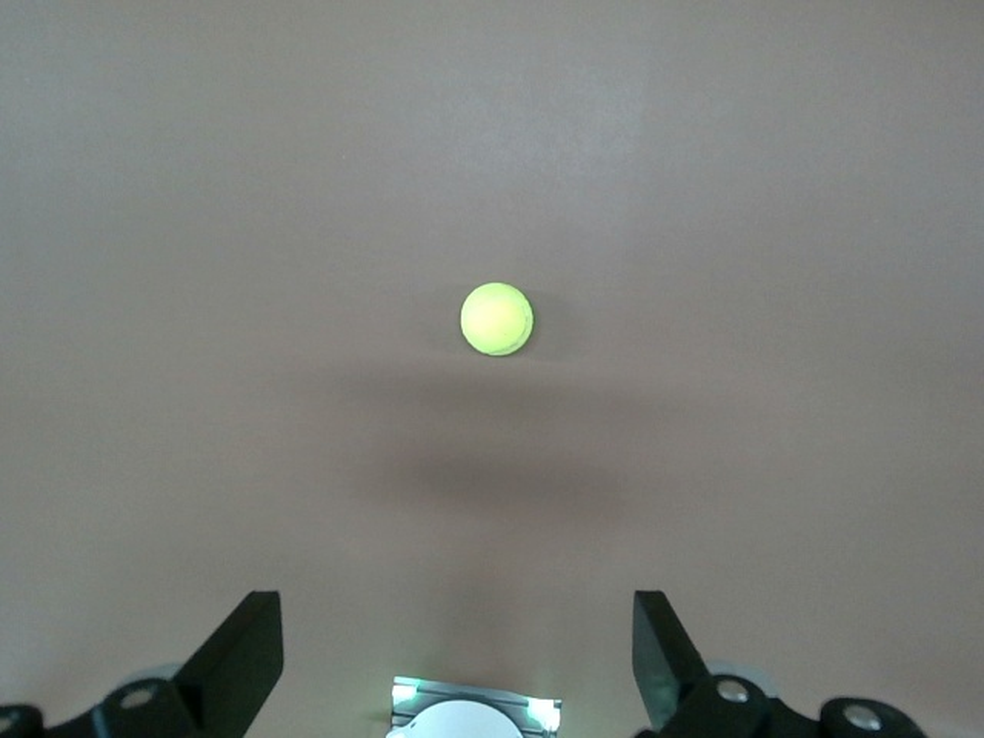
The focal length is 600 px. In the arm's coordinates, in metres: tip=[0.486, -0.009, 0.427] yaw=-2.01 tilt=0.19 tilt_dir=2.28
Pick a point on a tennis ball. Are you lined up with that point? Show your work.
Tennis ball: at (497, 314)
Where the gripper would land: (517, 335)
Offset right in the image ≈ -0.018 m
Offset up in the image ≈ 0.019 m
Image right, in the arm's axes = (cos(yaw), sin(yaw)) = (cos(-2.01), sin(-2.01)) = (-0.425, -0.905)
Image up, in the arm's axes = (-sin(yaw), cos(yaw)) = (0.905, -0.425)
Move = offset right × image right + offset up × image up = -0.018 × (-0.425, -0.905) + 0.019 × (0.905, -0.425) = (0.025, 0.008) m
New position = tip + move = (0.486, -0.009) + (0.025, 0.008) = (0.511, -0.001) m
Length of the move = √(0.025² + 0.008²) = 0.026 m
Lined up (within 0.02 m)? 0.026 ≥ 0.02, so no
